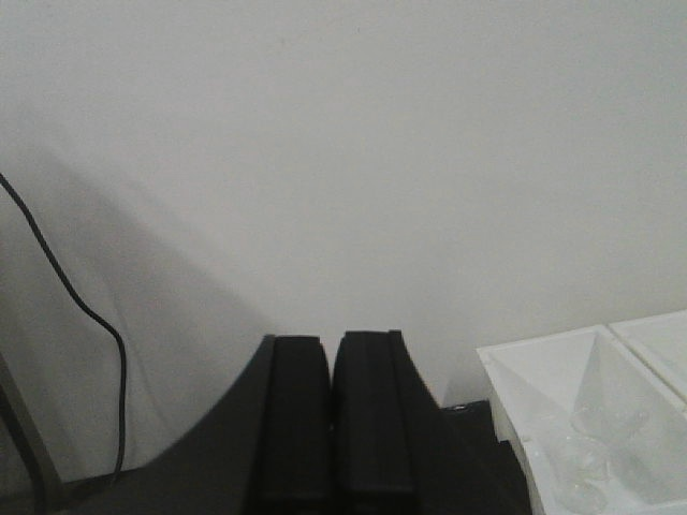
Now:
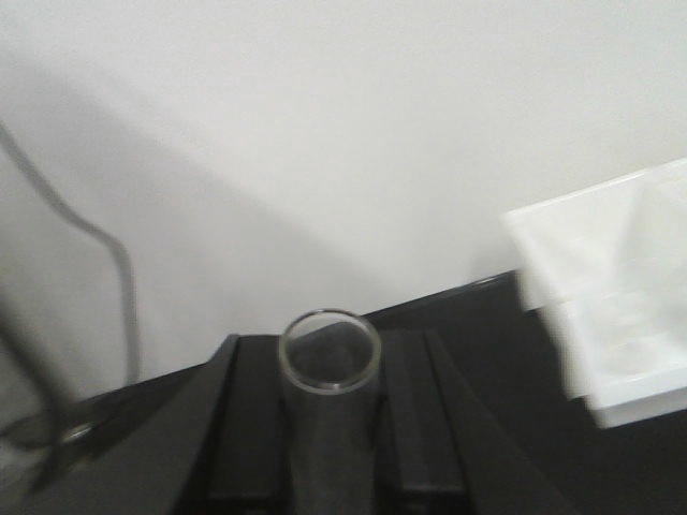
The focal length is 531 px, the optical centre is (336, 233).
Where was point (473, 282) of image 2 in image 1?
[448, 407]
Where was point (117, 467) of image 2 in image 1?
on the gripper
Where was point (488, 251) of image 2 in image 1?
[464, 380]
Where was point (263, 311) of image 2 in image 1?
hidden
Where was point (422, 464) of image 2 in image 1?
on the gripper
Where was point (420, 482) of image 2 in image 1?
on the gripper
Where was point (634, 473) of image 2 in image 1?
out of view
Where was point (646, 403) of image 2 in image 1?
out of view
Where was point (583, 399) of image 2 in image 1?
out of view
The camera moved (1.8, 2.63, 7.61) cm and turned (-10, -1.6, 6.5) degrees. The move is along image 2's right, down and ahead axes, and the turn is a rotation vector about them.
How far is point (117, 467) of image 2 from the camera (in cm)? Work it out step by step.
In image 1: it moves with the camera, so can't triangulate
Depth ≈ 7.0 cm
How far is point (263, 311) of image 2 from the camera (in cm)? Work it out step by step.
In image 1: hidden, so can't triangulate
Depth ≈ 73.8 cm
